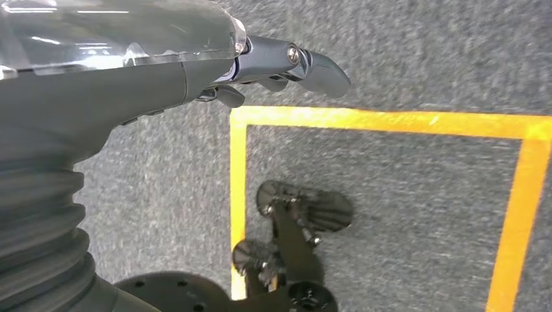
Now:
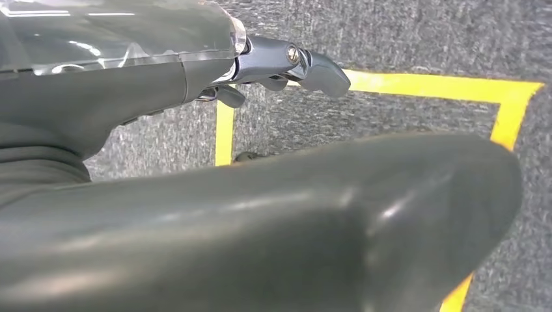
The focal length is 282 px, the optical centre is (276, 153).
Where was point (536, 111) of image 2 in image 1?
out of view
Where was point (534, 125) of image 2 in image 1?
out of view
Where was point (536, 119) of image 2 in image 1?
out of view
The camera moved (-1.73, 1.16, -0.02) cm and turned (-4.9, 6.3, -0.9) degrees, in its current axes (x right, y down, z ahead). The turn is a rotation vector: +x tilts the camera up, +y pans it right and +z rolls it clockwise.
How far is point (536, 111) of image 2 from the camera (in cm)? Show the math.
Same point in image 1: out of view, so can't triangulate
Depth by eye ≈ 18.3 cm
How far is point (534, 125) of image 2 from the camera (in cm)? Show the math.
Same point in image 1: out of view, so can't triangulate
Depth by eye ≈ 18.6 cm
